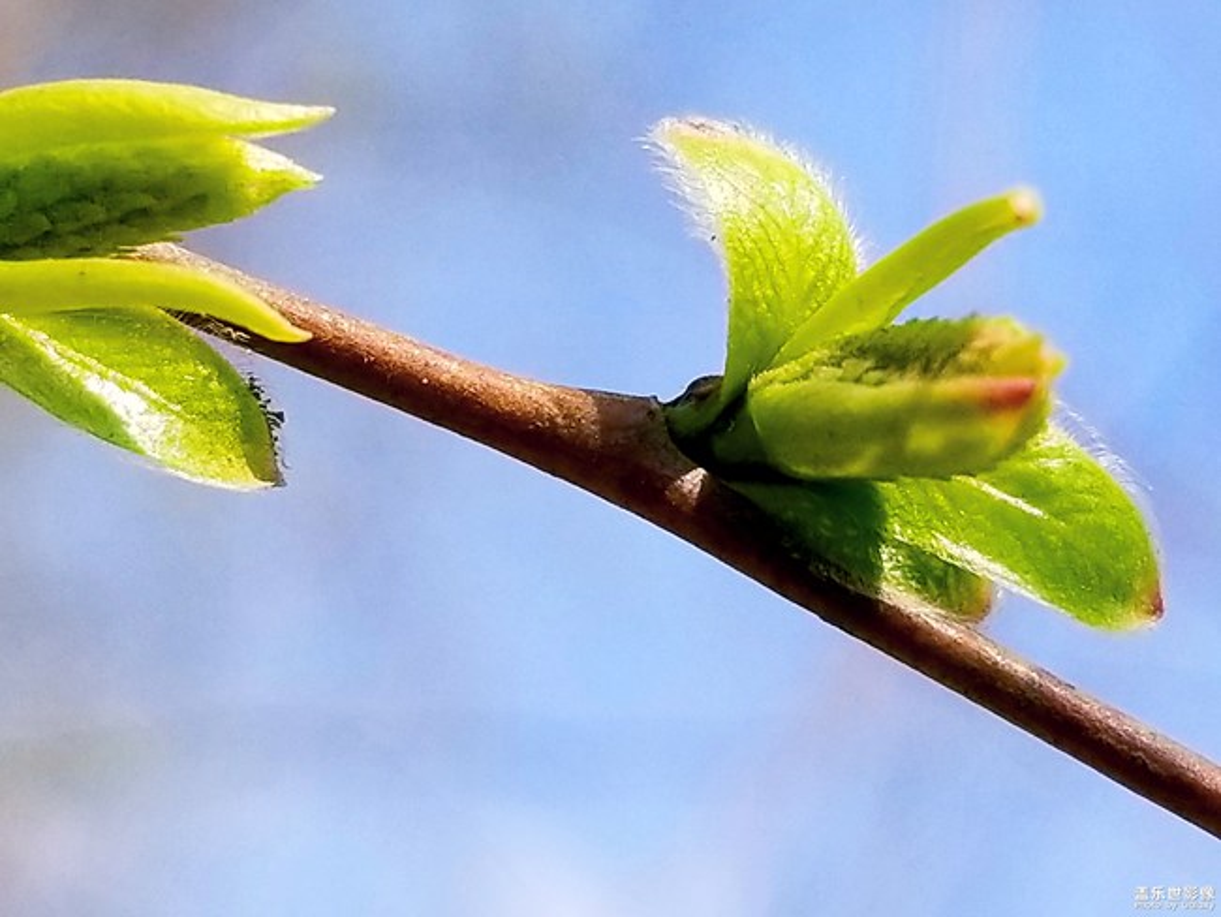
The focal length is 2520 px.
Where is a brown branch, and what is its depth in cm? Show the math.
Pixel: (724, 525)
Opposite edges: (153, 247), (1220, 795)
Size in the image = sqrt((1220 - 153)**2 + (795 - 247)**2) = 1199 px
Real size ~ 4.4 cm
Depth = focal length * real size / size in the image = 2520 * 4.4 / 1199 = 9.2 cm
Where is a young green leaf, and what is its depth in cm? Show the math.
Pixel: (896, 404)
Opposite edges: (709, 435), (1058, 371)
Size in the image = sqrt((1058 - 709)**2 + (435 - 371)**2) = 355 px
Real size ~ 1.2 cm
Depth = focal length * real size / size in the image = 2520 * 1.2 / 355 = 8.5 cm
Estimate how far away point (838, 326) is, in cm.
9.3
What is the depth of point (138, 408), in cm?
9.2
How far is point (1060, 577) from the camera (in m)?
0.10
